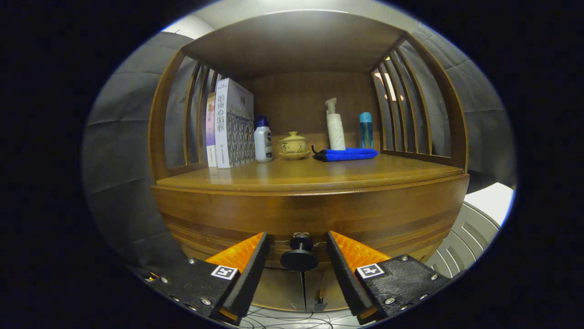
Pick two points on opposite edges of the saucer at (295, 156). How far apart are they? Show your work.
Actual size ≈ 6.9 cm
Opposite edges: (281, 156), (308, 155)
Size in pixels = √((308 - 281)² + (156 - 155)²) = 27 px
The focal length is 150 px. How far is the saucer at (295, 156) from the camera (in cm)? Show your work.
Depth = focal length · actual size / size in pixels = 150 · 6.9 / 27 = 38.3 cm
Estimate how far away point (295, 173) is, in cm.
20.9
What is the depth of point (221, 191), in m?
0.158
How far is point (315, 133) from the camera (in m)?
0.480
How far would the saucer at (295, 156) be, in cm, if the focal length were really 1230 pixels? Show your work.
Depth = focal length · actual size / size in pixels = 1230 · 6.9 / 27 = 314.3 cm
